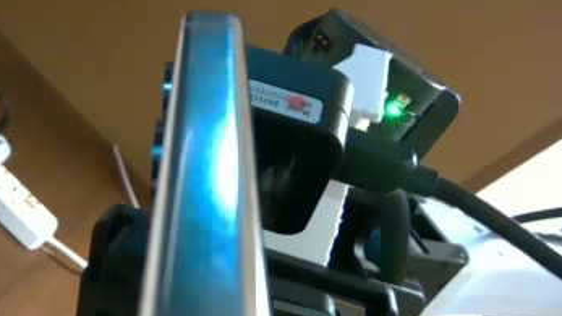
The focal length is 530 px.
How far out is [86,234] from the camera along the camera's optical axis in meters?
0.724

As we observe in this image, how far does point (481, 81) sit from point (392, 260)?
76.3 cm

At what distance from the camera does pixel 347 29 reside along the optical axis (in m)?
0.213

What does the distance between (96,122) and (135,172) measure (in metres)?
0.119

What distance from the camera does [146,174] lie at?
984 mm

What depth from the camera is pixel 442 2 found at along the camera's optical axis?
90.2 cm

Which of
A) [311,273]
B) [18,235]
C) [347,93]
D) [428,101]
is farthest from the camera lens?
[18,235]

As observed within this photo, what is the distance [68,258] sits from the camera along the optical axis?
0.645 meters

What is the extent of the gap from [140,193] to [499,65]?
2.115ft

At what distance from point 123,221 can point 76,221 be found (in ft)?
1.998

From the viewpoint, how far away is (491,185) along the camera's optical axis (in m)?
0.970

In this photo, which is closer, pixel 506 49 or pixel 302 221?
pixel 302 221

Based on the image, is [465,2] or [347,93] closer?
[347,93]

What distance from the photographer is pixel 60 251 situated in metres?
0.638

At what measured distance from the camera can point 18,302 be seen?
1.717 feet

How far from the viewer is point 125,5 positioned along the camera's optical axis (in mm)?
910

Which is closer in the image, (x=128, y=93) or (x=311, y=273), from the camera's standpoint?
(x=311, y=273)

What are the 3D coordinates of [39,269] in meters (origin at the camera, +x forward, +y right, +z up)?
(0.588, -0.289, -0.133)

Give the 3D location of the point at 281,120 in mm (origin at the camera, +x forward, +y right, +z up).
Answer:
(124, -1, 8)

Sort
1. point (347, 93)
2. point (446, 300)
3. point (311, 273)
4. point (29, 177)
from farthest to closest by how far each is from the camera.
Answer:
point (29, 177) → point (446, 300) → point (311, 273) → point (347, 93)

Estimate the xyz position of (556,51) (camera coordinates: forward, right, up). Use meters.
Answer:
(0.920, 0.427, 0.164)

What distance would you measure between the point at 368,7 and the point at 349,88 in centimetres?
81.0

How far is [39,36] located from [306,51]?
85.8 centimetres
